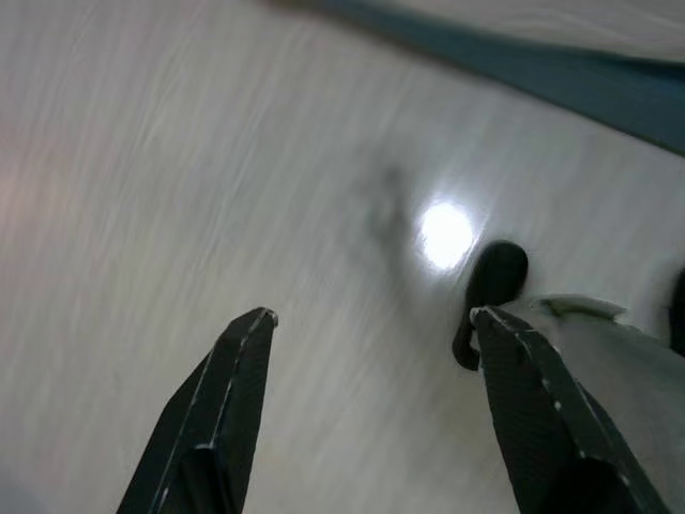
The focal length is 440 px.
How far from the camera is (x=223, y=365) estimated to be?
0.270ft

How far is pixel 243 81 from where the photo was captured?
63.9 centimetres

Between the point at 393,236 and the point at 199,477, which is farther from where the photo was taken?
the point at 393,236

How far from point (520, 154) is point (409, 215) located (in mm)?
164

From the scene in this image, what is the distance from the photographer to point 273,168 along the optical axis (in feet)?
2.10

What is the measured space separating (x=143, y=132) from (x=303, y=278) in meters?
0.35

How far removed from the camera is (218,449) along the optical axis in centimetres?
6.8

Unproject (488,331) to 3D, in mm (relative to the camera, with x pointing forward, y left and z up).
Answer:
(105, -34, -18)

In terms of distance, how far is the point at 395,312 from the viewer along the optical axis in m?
0.62

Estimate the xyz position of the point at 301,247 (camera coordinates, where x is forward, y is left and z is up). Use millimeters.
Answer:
(643, 66, 11)

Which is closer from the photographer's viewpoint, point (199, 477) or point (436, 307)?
point (199, 477)

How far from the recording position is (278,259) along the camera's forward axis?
651 millimetres

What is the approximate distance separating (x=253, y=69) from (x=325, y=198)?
217mm

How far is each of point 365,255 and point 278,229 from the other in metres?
0.14

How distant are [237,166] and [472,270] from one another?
37.4cm

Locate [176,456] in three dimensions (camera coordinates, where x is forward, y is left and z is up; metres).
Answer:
(0.066, 0.026, -0.031)

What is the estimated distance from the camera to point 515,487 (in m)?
0.09

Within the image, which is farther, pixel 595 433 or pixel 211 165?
pixel 211 165

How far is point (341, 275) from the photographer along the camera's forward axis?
25.00 inches

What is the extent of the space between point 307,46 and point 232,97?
0.13m

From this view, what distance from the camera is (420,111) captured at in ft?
1.94
